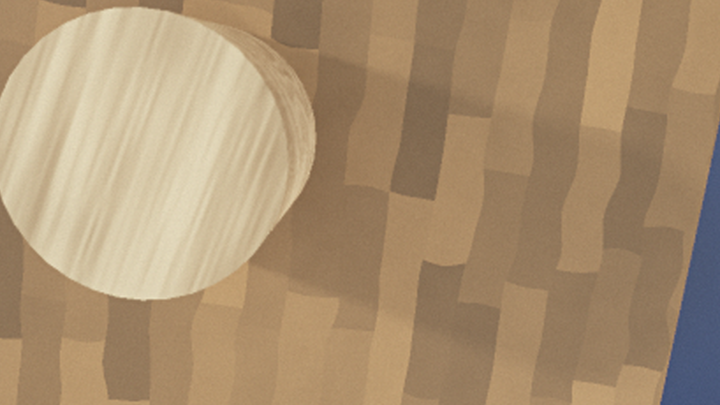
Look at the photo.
### Which is further into the scene, the cylinder located at (150, 150) or point (314, 150)?
a) the cylinder located at (150, 150) b) point (314, 150)
b)

### For point (685, 187) and point (282, 154), which is farther from the camera?
a) point (685, 187) b) point (282, 154)
a)

### So is point (14, 23) further from the camera than 100 millimetres, would you say?
a) Yes b) No
a)

### How far away does point (562, 328) sit from the point where this was shot?
a) 203 millimetres b) 310 millimetres c) 473 millimetres
a)

### How far back from the lens is point (312, 319)?
a) 108 millimetres b) 205 millimetres c) 57 millimetres
b)

